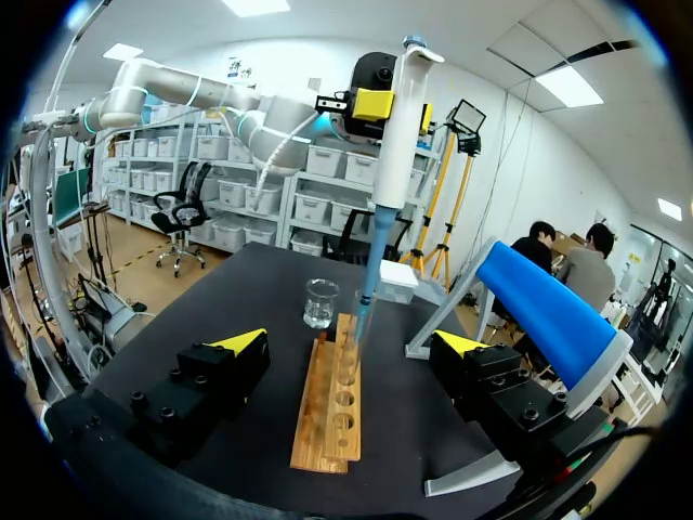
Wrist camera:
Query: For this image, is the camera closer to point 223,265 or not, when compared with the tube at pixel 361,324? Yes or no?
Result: No
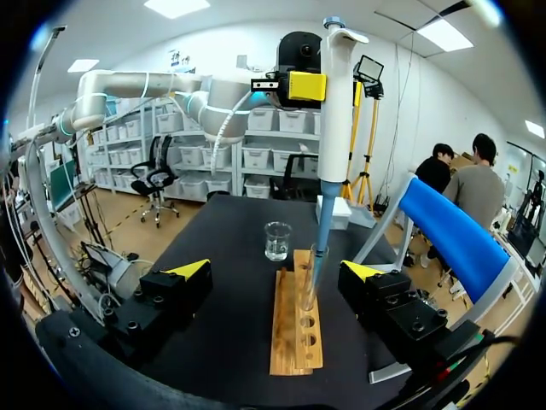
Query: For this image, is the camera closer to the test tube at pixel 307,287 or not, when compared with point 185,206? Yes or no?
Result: Yes
